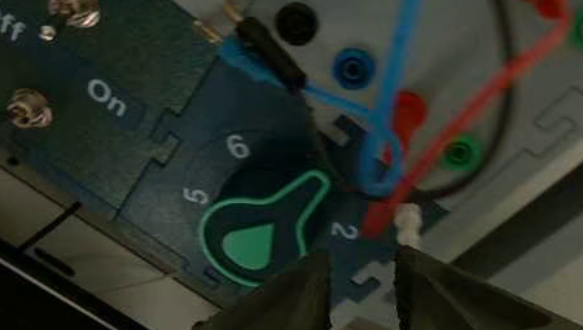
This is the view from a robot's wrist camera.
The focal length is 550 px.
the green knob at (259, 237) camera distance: 20.1 cm
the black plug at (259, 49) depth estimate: 16.5 cm
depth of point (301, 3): 17.3 cm
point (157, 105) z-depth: 20.9 cm
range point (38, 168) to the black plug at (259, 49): 13.1 cm
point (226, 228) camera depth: 20.3 cm
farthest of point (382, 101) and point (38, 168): Point (38, 168)
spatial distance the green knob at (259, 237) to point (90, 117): 8.3 cm
